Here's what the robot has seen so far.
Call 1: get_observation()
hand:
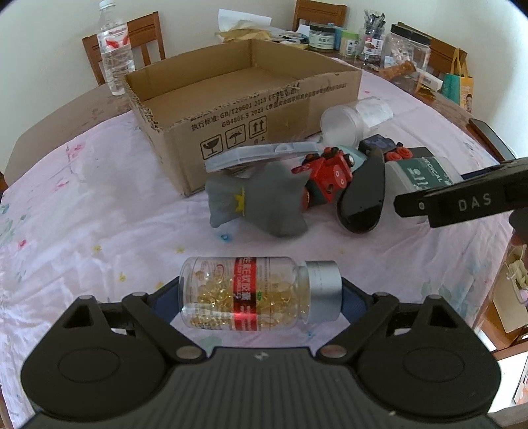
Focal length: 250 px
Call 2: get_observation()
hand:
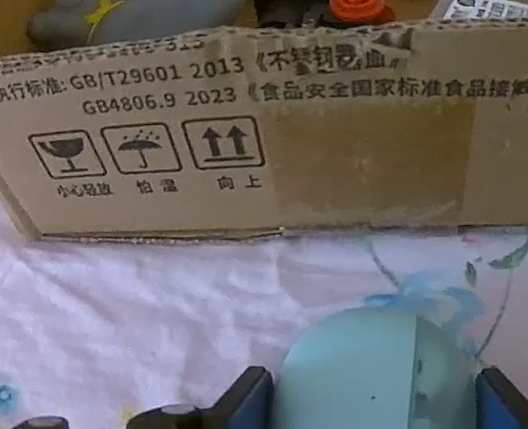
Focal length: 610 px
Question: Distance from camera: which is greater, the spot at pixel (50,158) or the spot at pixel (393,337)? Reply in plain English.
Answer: Checking the spot at pixel (50,158) against the spot at pixel (393,337), the farther from the camera turns out to be the spot at pixel (50,158).

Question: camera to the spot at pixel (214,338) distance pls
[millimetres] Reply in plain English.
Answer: The spot at pixel (214,338) sits 180 mm from the camera.

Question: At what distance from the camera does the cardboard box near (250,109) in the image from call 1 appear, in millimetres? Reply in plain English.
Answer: Measured from the camera, the cardboard box near (250,109) in the image from call 1 is 196 mm away.

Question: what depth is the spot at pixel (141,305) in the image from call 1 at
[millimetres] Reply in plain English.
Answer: The spot at pixel (141,305) in the image from call 1 sits 82 mm from the camera.

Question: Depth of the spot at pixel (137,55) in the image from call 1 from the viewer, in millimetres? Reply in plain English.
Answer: The spot at pixel (137,55) in the image from call 1 lies at roughly 890 mm from the camera.

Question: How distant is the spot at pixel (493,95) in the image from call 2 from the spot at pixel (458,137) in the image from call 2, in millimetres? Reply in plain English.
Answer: The spot at pixel (458,137) in the image from call 2 and the spot at pixel (493,95) in the image from call 2 are 17 mm apart.

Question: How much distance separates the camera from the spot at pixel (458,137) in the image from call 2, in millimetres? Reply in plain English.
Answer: Measured from the camera, the spot at pixel (458,137) in the image from call 2 is 154 mm away.

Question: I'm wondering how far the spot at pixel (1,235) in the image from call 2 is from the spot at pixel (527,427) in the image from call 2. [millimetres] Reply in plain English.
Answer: The estimated distance from the spot at pixel (1,235) in the image from call 2 to the spot at pixel (527,427) in the image from call 2 is 189 mm.

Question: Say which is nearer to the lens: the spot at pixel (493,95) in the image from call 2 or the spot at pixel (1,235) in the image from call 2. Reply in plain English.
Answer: Weighing the spot at pixel (493,95) in the image from call 2 against the spot at pixel (1,235) in the image from call 2 for camera distance, the nearer is the spot at pixel (493,95) in the image from call 2.

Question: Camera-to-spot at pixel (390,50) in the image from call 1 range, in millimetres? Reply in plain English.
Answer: From the lens, the spot at pixel (390,50) in the image from call 1 is about 388 mm away.

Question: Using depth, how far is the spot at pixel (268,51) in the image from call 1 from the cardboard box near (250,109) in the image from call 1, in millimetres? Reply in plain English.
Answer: The cardboard box near (250,109) in the image from call 1 lies at a distance from the spot at pixel (268,51) in the image from call 1 of about 266 mm.

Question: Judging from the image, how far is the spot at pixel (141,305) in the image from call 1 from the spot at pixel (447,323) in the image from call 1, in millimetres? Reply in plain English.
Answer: The spot at pixel (141,305) in the image from call 1 and the spot at pixel (447,323) in the image from call 1 are 116 mm apart.

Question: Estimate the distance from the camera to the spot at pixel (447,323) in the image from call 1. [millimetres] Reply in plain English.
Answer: Measured from the camera, the spot at pixel (447,323) in the image from call 1 is 66 mm away.

